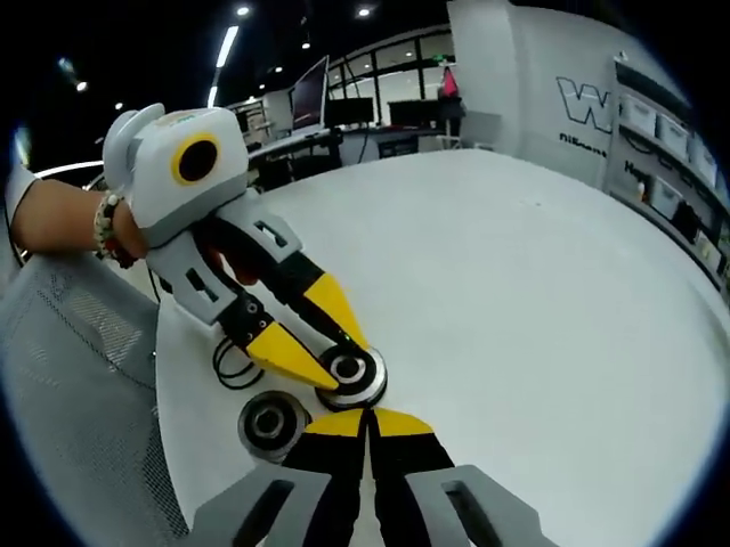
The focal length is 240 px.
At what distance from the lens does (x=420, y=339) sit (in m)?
0.165

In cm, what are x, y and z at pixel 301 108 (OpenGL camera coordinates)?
(-22.2, 60.7, -62.2)

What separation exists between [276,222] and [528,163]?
1005mm

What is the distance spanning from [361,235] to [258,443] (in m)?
0.243

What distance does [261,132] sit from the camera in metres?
3.339

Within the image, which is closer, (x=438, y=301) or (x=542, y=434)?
(x=542, y=434)

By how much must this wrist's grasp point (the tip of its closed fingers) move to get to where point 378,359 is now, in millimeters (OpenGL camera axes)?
(2, 21, -10)

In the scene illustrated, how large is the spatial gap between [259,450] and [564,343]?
22.0 cm

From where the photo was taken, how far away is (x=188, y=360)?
0.160 meters

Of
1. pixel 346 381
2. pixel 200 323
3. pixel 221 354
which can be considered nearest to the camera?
pixel 346 381

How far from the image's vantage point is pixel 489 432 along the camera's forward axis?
0.107 metres

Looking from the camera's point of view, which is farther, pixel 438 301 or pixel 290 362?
pixel 438 301

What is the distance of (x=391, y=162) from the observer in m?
0.618

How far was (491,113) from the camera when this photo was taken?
5.034 feet

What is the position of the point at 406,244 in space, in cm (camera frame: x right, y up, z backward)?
(4.3, 5.0, -26.2)

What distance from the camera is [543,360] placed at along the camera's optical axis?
0.443 feet

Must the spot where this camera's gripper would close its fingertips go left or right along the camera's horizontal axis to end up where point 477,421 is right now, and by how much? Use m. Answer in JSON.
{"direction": "right", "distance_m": 0.059}

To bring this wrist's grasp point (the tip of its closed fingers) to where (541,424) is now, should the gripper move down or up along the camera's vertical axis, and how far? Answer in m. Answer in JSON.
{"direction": "down", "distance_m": 0.021}

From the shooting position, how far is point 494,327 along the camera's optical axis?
165 millimetres

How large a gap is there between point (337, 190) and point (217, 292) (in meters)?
0.387

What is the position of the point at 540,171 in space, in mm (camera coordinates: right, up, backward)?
(597, 409, -605)

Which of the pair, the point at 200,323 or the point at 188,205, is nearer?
the point at 188,205

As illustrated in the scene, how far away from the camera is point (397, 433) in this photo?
0.079m

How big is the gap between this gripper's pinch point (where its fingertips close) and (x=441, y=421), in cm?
4.1

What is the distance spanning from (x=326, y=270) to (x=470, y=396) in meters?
0.172

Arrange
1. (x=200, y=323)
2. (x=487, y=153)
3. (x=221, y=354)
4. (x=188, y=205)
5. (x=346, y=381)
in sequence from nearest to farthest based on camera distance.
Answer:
(x=188, y=205), (x=346, y=381), (x=221, y=354), (x=200, y=323), (x=487, y=153)

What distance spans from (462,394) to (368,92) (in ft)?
14.930
